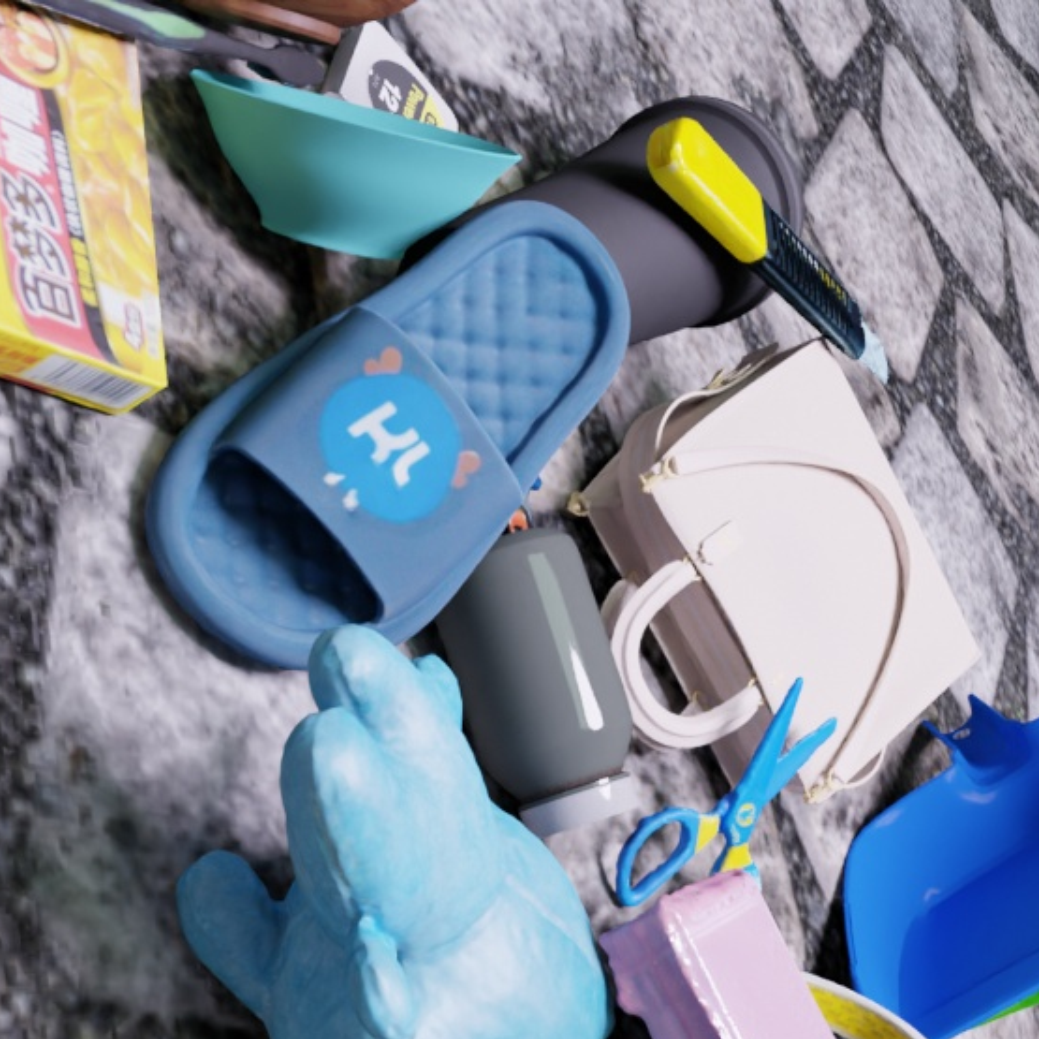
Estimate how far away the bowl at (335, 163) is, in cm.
62.6
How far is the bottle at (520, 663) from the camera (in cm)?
63.7
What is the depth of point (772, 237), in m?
0.74
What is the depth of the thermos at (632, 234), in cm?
74.3
